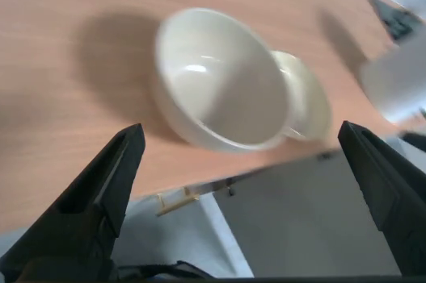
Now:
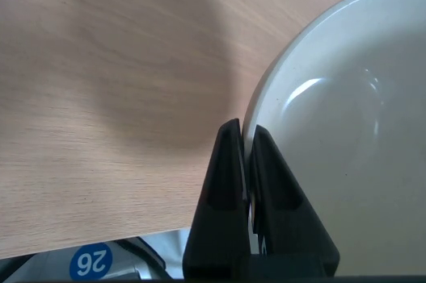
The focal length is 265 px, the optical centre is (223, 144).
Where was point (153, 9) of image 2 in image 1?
[106, 45]
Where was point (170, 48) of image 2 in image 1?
[126, 65]
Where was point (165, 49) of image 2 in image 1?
[122, 66]
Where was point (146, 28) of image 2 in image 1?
[106, 57]
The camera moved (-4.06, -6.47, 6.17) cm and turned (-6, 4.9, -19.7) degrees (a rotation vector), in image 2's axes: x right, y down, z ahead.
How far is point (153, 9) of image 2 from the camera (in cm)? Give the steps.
Match in image 1: (106, 45)
Lens distortion: small
With the camera's turn undone = (106, 45) rotated by (6, -4.9, 19.7) degrees = (121, -34)
Disparity in y = -34 - 9 = -43 px
Pixels from centre = -34 - 144 = -178 px
Depth = (focal length * move down - pixels from centre * move ahead) / disparity = (265 * (-6.47) - (-178) * 6.17) / (-43) = (-1714.55 - (-1098.26)) / (-43) = -616.29 / (-43) = 14.3 cm
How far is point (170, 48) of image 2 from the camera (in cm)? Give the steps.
Match in image 1: (126, 65)
Lens distortion: small
With the camera's turn undone = (126, 65) rotated by (6, -4.9, 19.7) degrees = (135, -4)
Disparity in y = -4 - 48 = -52 px
Pixels from centre = -4 - 144 = -148 px
Depth = (focal length * move down - pixels from centre * move ahead) / disparity = (265 * (-6.47) - (-148) * 6.17) / (-52) = (-1714.55 - (-913.16)) / (-52) = -801.39 / (-52) = 15.4 cm
